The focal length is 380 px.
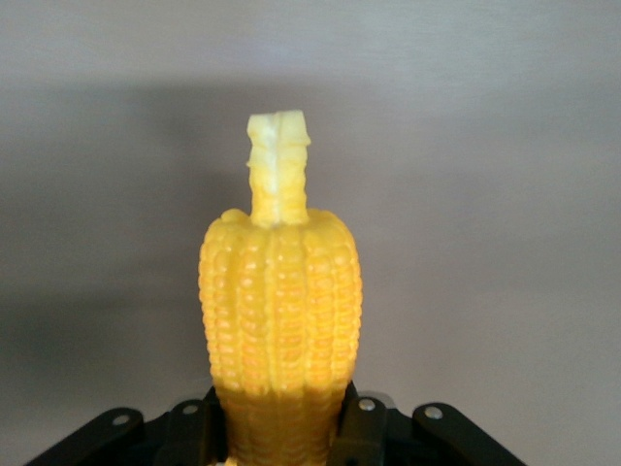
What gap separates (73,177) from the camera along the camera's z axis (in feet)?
0.770

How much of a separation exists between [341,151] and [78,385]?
0.280 metres

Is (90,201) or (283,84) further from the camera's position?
(90,201)

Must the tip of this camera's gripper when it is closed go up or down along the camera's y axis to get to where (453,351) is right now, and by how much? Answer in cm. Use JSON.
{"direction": "down", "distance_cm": 3.0}

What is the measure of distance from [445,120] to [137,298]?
0.239 m

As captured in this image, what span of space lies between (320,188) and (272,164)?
0.129 m

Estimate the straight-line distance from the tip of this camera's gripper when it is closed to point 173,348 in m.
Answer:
0.158

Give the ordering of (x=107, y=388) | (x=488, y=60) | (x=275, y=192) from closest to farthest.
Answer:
(x=275, y=192), (x=488, y=60), (x=107, y=388)

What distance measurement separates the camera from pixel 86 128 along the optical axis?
0.223 m

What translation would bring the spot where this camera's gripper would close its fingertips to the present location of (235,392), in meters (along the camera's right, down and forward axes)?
(-0.013, -0.011, -0.049)

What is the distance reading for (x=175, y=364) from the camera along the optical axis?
292 millimetres

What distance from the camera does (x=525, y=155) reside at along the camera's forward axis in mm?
227

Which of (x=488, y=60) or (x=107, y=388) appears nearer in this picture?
(x=488, y=60)

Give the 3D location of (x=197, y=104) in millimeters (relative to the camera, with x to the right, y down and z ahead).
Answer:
(-67, -76, 218)

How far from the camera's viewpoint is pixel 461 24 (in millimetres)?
200

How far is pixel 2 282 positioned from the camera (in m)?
0.265

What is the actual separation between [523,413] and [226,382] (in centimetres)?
30.0

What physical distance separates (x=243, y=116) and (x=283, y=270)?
0.476 ft

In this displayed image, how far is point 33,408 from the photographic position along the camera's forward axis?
311mm

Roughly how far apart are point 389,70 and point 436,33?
3.0 cm

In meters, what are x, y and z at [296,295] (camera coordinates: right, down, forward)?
(-0.005, 0.017, 0.103)

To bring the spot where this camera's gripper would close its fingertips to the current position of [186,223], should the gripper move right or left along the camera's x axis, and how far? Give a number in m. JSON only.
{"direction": "left", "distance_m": 0.072}

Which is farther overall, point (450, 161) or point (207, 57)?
point (450, 161)

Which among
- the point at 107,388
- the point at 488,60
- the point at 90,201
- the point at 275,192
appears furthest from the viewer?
the point at 107,388

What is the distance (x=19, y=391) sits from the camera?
30.4 cm

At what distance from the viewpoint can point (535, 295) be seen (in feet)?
0.871

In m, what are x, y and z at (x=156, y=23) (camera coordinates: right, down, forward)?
(-0.085, -0.114, 0.201)
